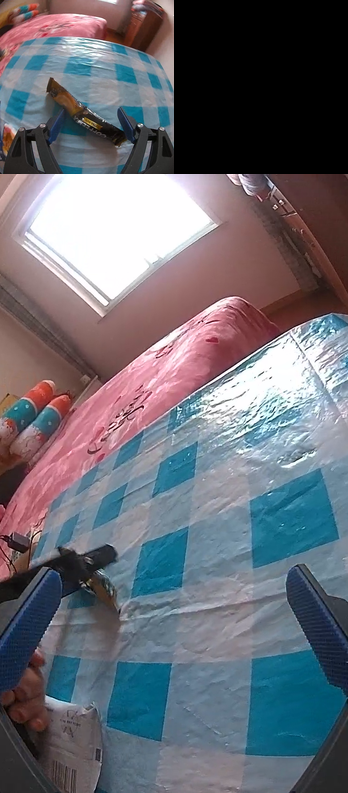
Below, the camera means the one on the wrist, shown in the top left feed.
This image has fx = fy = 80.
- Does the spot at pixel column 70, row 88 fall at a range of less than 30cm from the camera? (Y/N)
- Y
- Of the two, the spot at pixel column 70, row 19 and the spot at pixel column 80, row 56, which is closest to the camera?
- the spot at pixel column 80, row 56
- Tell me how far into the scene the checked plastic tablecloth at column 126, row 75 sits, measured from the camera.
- 18.3cm
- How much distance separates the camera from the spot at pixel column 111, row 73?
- 18.0cm
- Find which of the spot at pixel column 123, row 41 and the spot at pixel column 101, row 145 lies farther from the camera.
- the spot at pixel column 123, row 41
